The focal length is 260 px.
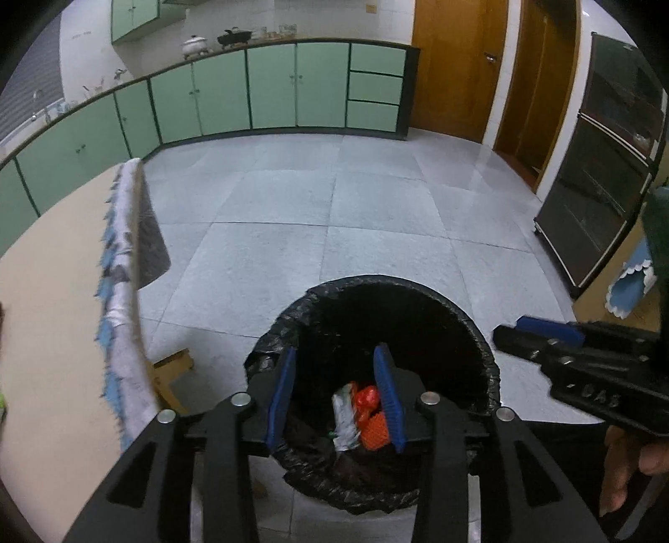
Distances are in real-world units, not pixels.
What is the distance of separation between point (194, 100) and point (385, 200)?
1738mm

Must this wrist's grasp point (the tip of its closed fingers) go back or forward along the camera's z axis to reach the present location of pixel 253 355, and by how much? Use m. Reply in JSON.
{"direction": "forward", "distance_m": 0.190}

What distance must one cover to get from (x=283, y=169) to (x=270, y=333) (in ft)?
3.840

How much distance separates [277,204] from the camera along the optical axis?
3.414ft

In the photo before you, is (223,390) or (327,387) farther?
(223,390)

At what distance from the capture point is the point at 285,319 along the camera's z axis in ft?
1.147

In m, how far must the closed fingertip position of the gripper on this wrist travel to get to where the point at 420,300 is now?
0.297

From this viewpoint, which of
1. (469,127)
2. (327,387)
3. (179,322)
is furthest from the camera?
(469,127)

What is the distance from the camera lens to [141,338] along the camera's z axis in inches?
4.55

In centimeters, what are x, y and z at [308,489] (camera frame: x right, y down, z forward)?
(-3.0, 23.8, 22.5)

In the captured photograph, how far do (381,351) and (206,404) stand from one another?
601mm

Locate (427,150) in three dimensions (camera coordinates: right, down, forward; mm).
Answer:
(667, -961, 1569)

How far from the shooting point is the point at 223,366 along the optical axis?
598mm

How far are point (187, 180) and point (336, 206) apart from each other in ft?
3.096

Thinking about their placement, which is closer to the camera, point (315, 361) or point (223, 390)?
point (315, 361)

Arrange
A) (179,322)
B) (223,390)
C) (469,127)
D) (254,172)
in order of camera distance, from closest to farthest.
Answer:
(223,390), (179,322), (254,172), (469,127)

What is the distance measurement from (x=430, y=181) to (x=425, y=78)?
51.74 inches

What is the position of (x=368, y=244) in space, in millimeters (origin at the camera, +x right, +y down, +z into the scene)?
(120, -141, 893)

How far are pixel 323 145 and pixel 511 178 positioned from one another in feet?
4.672

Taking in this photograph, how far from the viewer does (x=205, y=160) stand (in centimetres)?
140.8

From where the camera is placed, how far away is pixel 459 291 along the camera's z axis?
0.766 metres

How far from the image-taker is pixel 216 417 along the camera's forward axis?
0.065 metres

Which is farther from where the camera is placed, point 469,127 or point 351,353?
point 469,127

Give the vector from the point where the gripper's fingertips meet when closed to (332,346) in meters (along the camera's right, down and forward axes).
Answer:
(-0.004, 0.069, 0.292)

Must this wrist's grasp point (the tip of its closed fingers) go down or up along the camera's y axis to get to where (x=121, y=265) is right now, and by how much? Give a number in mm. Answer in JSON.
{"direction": "up", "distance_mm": 48}

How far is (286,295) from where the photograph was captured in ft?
2.454

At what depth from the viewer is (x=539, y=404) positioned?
19.95 inches
